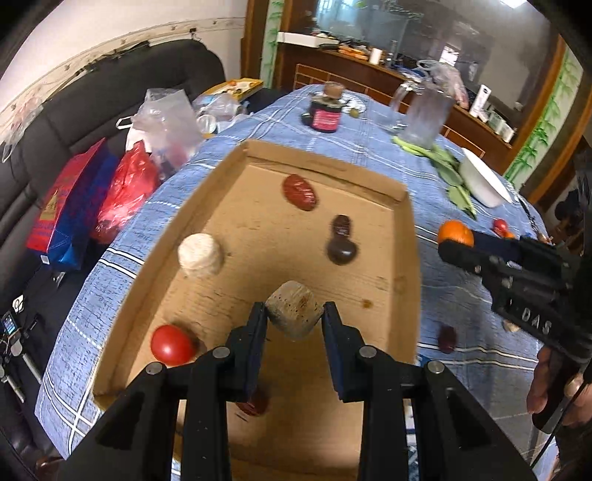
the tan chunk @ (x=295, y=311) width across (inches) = 1
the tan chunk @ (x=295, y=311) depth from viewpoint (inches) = 4
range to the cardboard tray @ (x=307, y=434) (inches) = 5
